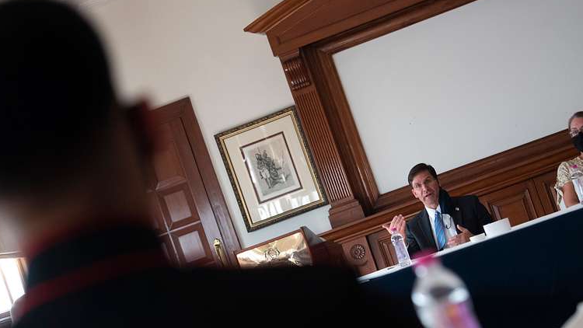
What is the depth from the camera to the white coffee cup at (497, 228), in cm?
364.1
